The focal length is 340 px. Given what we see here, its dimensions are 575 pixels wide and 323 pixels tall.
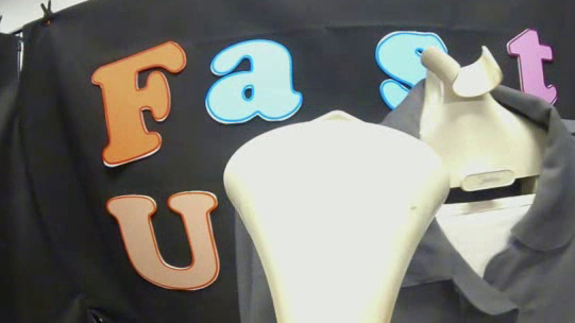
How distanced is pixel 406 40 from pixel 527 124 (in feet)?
2.146

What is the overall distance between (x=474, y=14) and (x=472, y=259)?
937 mm

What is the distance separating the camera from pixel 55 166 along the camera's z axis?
808 mm

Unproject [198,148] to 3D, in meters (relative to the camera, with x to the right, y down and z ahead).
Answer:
(-0.220, -0.040, 0.824)

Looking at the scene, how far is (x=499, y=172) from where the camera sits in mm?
252

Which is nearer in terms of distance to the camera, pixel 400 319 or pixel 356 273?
pixel 356 273

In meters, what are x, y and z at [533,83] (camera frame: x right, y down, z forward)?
(0.736, -0.297, 0.826)

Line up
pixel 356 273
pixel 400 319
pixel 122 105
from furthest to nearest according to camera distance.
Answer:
pixel 122 105, pixel 400 319, pixel 356 273

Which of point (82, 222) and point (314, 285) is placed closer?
point (314, 285)

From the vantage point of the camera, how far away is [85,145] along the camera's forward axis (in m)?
0.811

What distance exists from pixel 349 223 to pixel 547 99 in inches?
42.64

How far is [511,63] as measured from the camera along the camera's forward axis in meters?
0.827

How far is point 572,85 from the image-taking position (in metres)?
0.822

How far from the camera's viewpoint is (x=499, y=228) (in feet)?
0.798

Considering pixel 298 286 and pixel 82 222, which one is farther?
pixel 82 222

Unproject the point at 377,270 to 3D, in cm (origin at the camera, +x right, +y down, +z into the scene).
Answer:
(3.2, 4.6, 11.6)

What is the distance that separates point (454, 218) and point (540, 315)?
0.478 ft

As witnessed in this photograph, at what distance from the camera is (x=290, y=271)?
120 millimetres

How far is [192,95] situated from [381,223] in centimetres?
77.5

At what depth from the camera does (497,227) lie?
0.244m

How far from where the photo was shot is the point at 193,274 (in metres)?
0.857

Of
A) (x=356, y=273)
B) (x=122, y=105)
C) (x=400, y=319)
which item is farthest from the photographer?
(x=122, y=105)

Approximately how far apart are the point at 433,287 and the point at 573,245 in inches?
5.95
